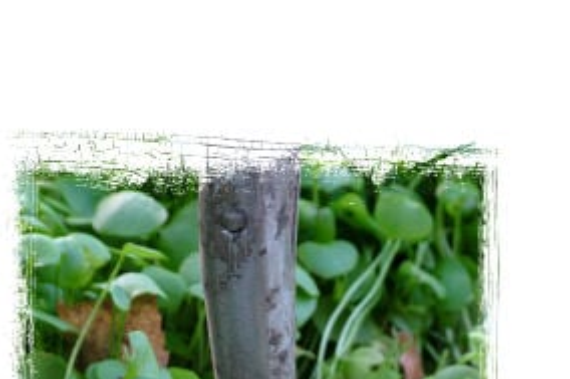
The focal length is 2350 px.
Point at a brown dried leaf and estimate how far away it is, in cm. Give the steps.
Pixel: (103, 327)
Edge pixels: (59, 315), (161, 327)
Size in the image = √((161 − 59)² + (327 − 315)²) = 103 px
Actual size ≈ 5.8 cm
Depth = focal length × actual size ÷ size in the image = 2350 × 5.8 ÷ 103 = 132.3 cm
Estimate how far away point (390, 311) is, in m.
1.49
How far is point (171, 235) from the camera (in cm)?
136.8
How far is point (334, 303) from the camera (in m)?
1.46
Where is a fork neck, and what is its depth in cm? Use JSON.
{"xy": [253, 303], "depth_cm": 110.8}
